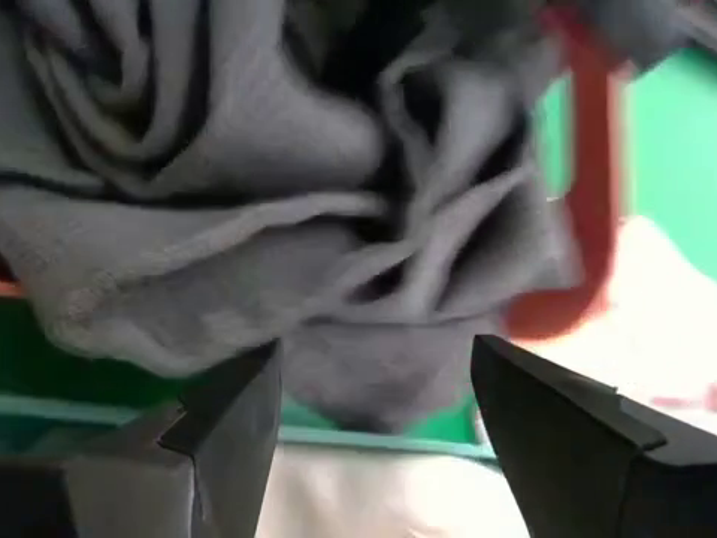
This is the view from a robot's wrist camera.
Which has more distance from the camera: the surface at [599, 359] or the surface at [227, 481]?
(1) the surface at [599, 359]
(2) the surface at [227, 481]

1

how far away is the surface at [69, 474] from the camera in this shot
(1) 0.023 m
(2) 0.016 m
(3) 0.011 m
(4) 0.033 m

4

Find the distance between the surface at [69, 474] and the surface at [227, 481].
(1) 0.038 m
(2) 0.386 m
(3) 0.083 m
(4) 0.179 m

1

What depth would a depth sensor at the camera report for the surface at [608, 404]?
(1) 0.073 m
(2) 0.043 m
(3) 0.211 m
(4) 0.124 m

1

Tell me the distance from the camera to the surface at [257, 338].
(1) 0.040 m
(2) 0.103 m
(3) 0.064 m
(4) 0.025 m

2

